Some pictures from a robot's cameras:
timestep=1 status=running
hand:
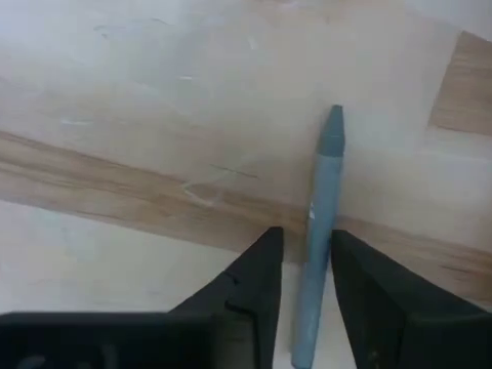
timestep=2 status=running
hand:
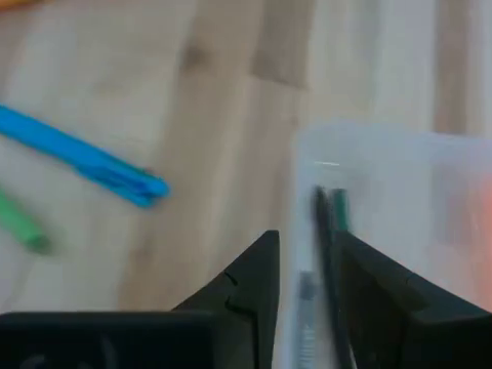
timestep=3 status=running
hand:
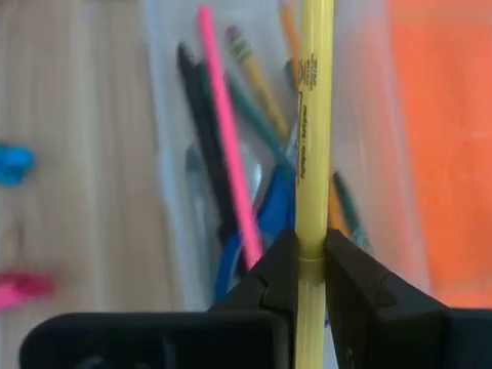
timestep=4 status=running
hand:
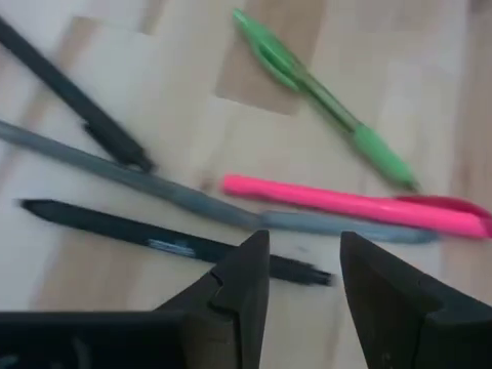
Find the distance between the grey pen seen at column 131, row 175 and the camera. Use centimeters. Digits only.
16.1
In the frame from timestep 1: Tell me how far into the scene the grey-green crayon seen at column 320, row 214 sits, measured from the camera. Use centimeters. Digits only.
9.8
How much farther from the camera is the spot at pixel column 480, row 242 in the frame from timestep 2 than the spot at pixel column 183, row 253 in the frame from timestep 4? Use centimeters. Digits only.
4.8
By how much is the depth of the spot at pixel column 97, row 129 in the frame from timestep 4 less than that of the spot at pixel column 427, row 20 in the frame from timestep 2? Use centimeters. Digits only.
8.1
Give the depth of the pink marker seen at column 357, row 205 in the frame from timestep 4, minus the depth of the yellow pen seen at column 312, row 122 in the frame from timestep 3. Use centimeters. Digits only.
6.1
